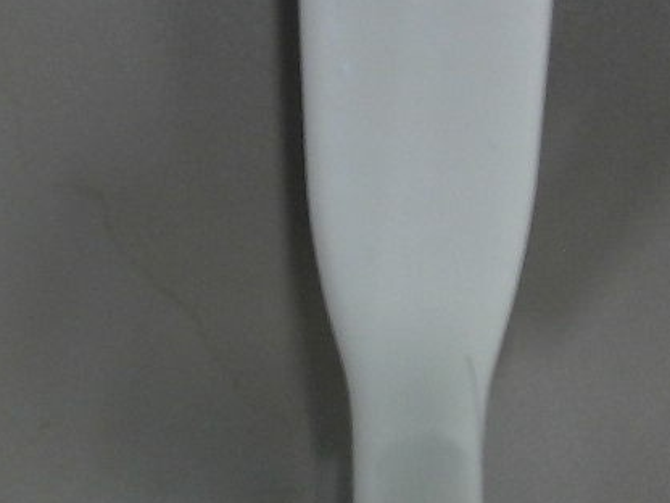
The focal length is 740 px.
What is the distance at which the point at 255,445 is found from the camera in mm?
194

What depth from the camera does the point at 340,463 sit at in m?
0.20

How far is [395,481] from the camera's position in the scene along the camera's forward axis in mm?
140

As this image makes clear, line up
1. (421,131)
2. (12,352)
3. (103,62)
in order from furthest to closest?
(12,352), (103,62), (421,131)

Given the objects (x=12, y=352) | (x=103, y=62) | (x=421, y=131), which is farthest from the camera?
(x=12, y=352)

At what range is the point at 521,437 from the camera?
0.20 meters

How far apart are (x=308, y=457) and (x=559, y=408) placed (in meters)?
0.07

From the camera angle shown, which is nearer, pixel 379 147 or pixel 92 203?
pixel 379 147

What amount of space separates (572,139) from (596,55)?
19mm

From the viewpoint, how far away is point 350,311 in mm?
138

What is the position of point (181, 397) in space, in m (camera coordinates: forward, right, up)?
(0.189, -0.039, -0.036)

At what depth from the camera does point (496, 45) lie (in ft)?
0.42

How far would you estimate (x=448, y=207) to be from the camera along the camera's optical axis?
0.440 feet

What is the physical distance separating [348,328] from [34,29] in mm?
94

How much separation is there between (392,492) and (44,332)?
9.5 centimetres

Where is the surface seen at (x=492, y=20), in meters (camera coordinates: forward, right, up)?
(0.128, 0.027, 0.040)

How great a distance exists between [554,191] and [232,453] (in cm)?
10.4

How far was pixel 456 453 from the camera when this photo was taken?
0.14 metres

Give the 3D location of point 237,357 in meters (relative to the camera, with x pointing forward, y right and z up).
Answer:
(0.186, -0.024, -0.026)

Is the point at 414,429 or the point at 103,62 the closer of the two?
the point at 414,429

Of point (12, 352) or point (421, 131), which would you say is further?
point (12, 352)

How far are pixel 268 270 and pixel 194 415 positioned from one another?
0.142ft

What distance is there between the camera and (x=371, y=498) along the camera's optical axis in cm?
14.1
